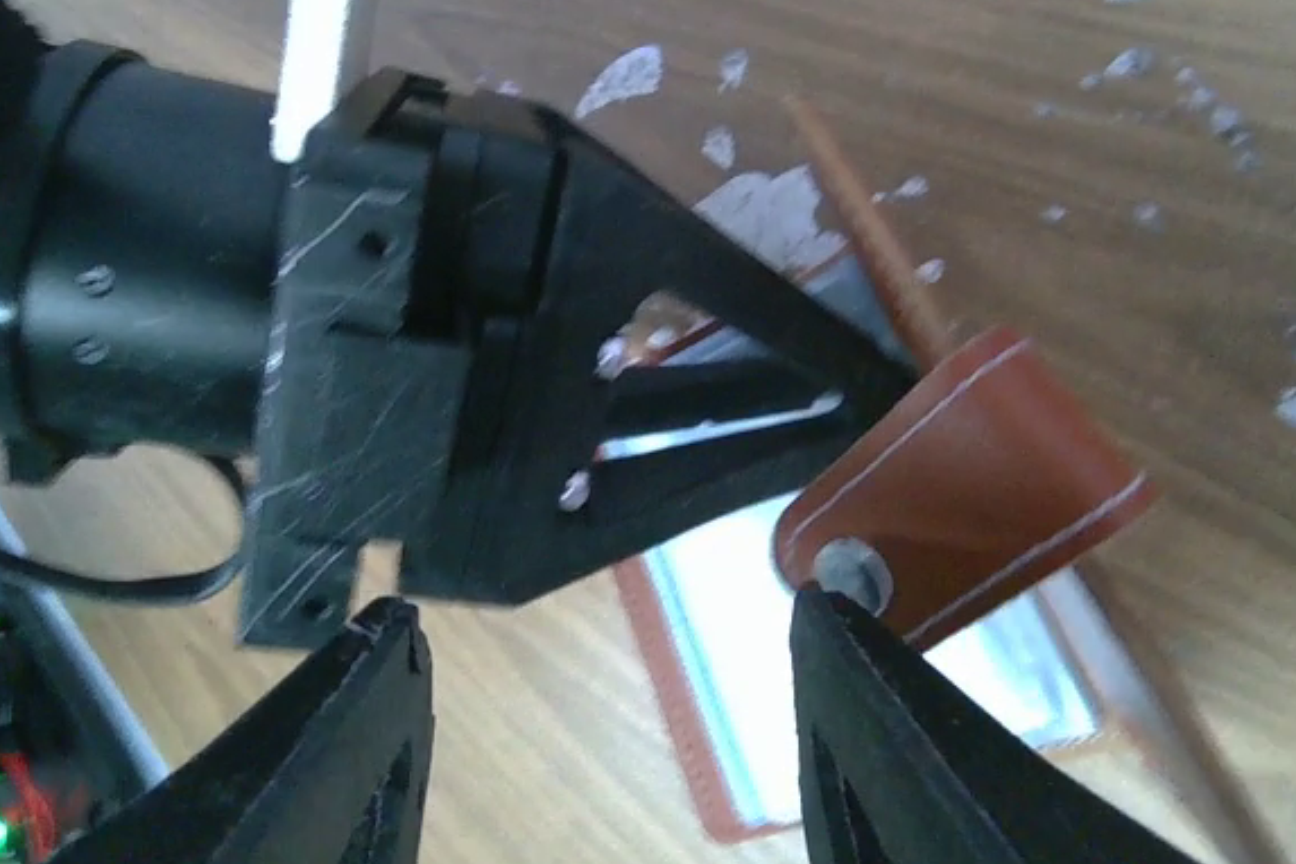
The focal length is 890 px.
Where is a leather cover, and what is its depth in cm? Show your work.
Position in the image: (989, 478)
Opposite edges: (878, 425), (1021, 591)
Apparent size = √((1021 - 878)² + (591 - 425)²) = 219 px
Actual size ≈ 2.5 cm
Distance = focal length × actual size / apparent size = 890 × 2.5 / 219 = 10.2 cm
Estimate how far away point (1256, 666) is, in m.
0.143
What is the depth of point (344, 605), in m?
0.107
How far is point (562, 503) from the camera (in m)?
0.127
